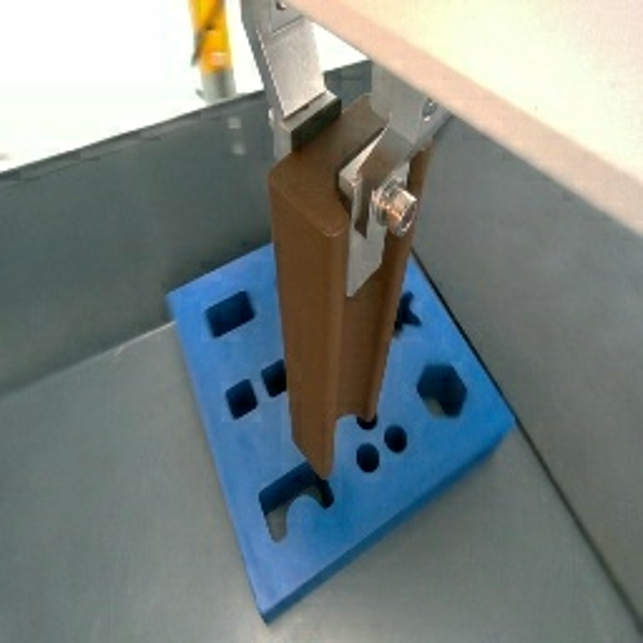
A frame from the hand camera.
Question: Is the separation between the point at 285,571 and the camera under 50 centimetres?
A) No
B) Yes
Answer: B

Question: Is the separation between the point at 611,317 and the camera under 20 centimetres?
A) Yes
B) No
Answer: B

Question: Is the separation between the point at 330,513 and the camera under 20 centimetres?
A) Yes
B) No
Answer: B

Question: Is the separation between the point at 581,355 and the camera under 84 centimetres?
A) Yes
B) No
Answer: A

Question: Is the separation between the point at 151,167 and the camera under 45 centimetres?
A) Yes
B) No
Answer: A

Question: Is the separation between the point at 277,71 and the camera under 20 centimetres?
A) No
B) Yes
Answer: B

